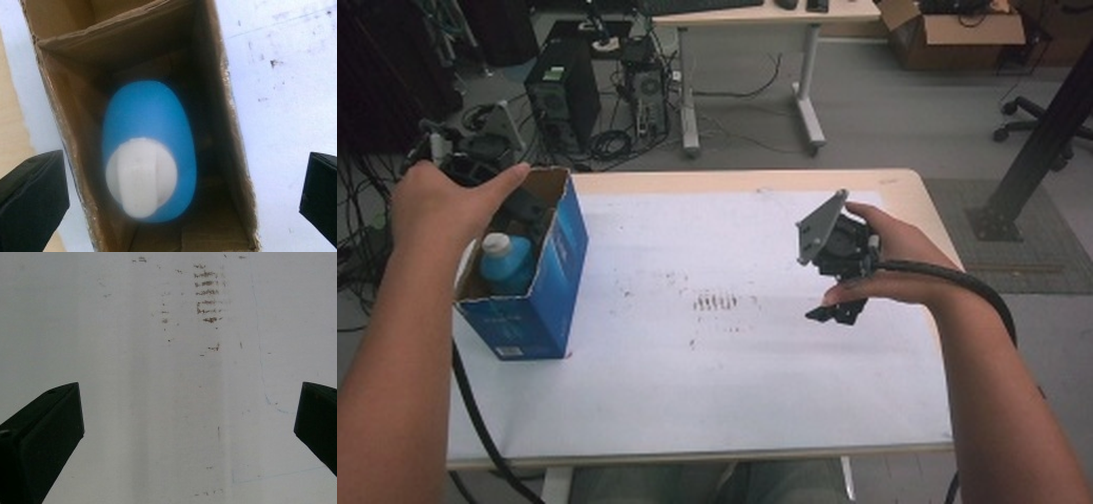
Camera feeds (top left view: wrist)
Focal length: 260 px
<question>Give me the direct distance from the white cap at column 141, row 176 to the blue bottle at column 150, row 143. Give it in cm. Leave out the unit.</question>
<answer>1.7</answer>
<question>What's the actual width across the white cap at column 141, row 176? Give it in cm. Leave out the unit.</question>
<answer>3.1</answer>
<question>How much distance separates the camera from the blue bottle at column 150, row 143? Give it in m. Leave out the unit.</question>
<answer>0.117</answer>
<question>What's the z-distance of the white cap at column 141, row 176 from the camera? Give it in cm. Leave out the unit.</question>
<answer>10.7</answer>
